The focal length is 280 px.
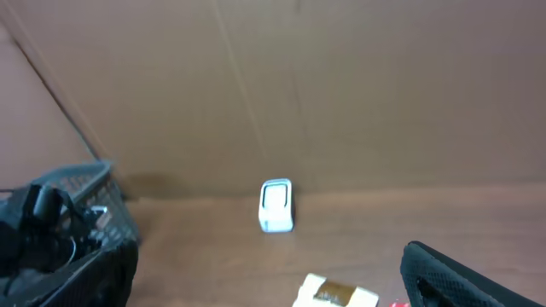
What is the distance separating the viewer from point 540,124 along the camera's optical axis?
23.38 inches

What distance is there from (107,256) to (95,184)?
0.731 metres

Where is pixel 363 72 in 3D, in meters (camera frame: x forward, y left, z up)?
(0.634, -0.212, 0.184)

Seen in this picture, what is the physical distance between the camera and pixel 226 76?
0.733 meters

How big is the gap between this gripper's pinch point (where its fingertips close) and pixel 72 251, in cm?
54.0

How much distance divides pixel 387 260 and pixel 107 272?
0.634 m

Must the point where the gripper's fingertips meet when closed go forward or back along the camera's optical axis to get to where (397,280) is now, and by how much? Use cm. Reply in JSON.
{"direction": "forward", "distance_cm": 46.2}

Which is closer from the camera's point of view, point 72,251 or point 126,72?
point 72,251

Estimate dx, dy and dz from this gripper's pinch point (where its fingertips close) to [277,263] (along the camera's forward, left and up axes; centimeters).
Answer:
(57.9, -1.8, -23.8)

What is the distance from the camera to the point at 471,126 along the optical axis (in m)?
0.634

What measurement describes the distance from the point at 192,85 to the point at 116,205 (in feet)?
1.312

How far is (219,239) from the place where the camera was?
0.802 m

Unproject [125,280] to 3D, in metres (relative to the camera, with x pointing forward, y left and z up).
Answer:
(0.090, 0.047, -0.042)

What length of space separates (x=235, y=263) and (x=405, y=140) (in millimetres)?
535

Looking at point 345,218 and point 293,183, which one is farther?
point 293,183

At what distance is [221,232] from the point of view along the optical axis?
2.705 ft

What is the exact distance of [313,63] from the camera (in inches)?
25.74

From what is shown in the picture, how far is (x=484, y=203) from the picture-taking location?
65.0 centimetres

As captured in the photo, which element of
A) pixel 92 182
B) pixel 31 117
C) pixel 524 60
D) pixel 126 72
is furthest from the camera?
pixel 31 117

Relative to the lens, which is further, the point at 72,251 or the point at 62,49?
the point at 62,49

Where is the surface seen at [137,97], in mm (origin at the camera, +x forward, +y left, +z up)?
(856, 412, 169)

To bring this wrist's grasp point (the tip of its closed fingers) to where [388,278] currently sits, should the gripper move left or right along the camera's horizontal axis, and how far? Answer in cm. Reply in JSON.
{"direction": "right", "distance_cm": 24.3}

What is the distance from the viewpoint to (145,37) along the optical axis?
73.9cm

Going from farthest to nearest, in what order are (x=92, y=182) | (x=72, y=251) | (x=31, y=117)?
(x=31, y=117), (x=92, y=182), (x=72, y=251)

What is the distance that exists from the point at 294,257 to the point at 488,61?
0.596 m

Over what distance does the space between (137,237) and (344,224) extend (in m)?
0.624

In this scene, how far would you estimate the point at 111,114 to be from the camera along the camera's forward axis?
0.929m
